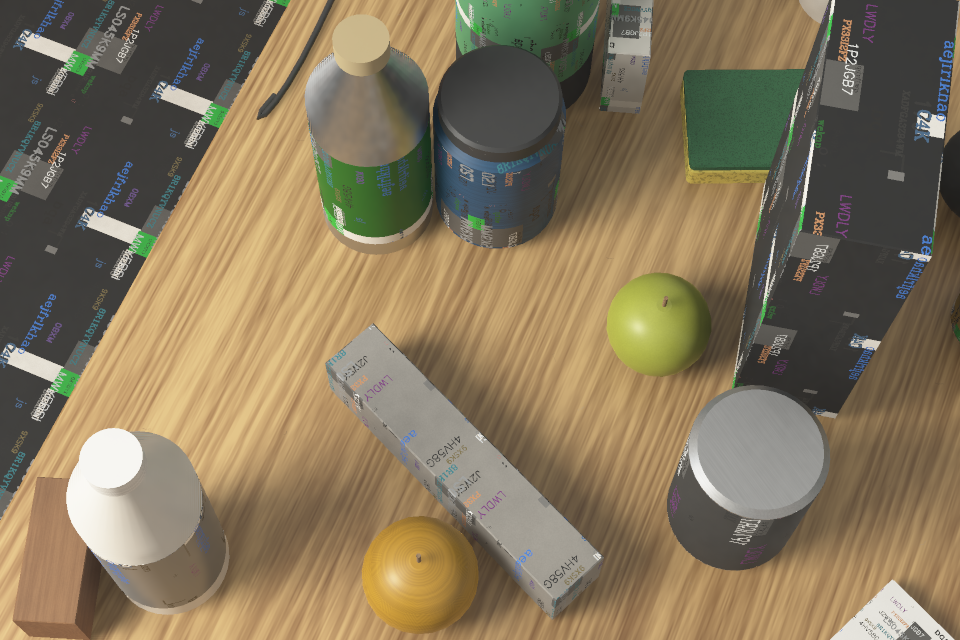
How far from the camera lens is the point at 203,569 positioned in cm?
89.8

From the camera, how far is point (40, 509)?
92.1 cm

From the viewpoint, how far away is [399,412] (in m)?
0.941

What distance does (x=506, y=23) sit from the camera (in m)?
0.967

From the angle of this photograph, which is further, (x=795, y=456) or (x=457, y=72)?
(x=457, y=72)

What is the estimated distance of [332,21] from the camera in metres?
1.096

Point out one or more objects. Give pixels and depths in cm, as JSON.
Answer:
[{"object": "bottle", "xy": [148, 520], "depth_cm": 81.4}, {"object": "box", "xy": [464, 471], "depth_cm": 92.7}]

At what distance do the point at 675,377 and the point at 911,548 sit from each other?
0.168 metres

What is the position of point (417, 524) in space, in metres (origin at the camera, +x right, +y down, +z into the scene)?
(-0.034, 0.112, 0.906)

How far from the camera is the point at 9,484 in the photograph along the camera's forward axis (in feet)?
5.970

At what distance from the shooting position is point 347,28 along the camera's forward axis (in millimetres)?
871

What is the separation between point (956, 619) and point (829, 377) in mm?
156

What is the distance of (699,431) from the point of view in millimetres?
867

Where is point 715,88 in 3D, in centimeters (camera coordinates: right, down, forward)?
(14.9, -14.6, 105.0)

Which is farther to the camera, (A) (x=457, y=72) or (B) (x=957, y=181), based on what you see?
(B) (x=957, y=181)

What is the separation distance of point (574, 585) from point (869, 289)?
0.228m

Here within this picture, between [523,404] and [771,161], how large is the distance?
21.8 cm

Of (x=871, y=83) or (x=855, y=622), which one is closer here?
(x=871, y=83)
